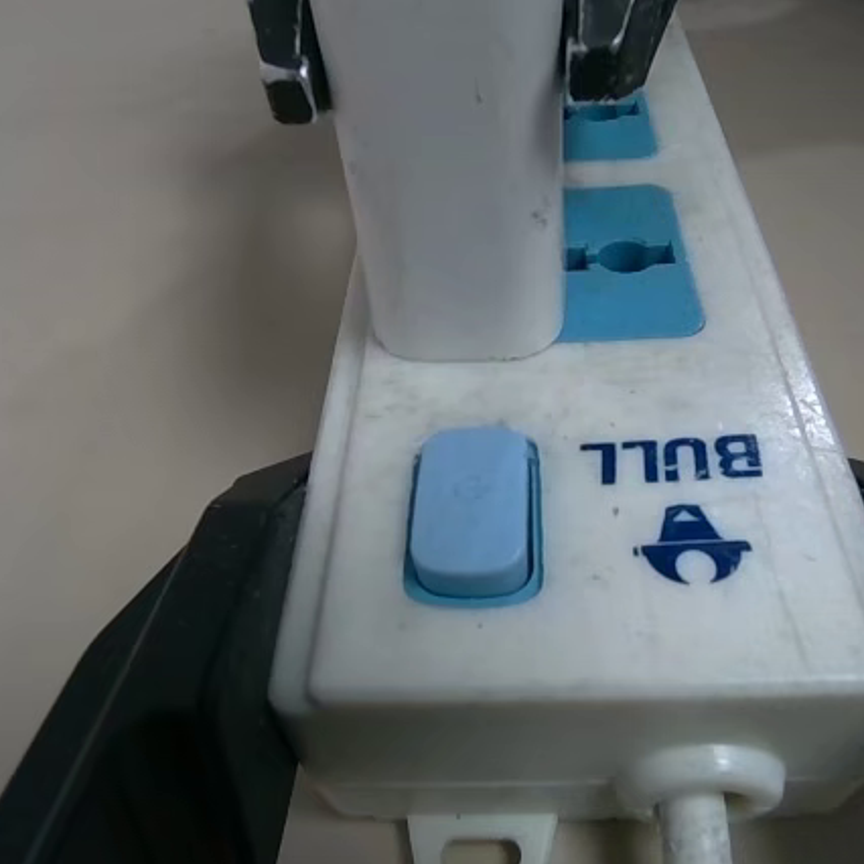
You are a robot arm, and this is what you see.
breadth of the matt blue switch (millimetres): 12
